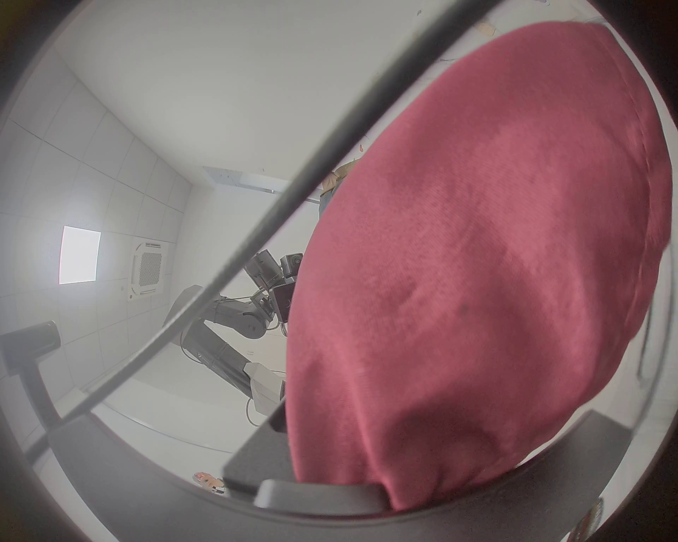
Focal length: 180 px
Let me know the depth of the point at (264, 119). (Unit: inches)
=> About 44.9 in.
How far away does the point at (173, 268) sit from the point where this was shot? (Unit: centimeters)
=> About 273.5 cm.
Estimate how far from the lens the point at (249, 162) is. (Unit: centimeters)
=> About 189.6 cm.
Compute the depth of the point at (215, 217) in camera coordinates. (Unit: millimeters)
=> About 2974 mm.
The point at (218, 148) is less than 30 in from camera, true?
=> Nope.
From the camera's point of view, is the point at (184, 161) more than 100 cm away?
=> Yep.
